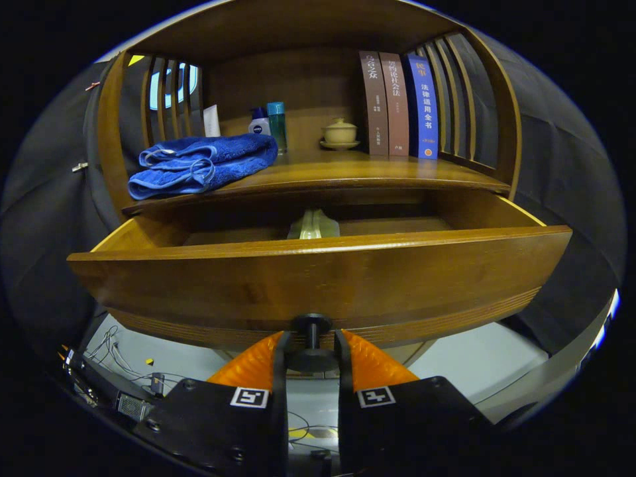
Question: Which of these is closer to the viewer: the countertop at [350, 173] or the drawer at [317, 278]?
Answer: drawer

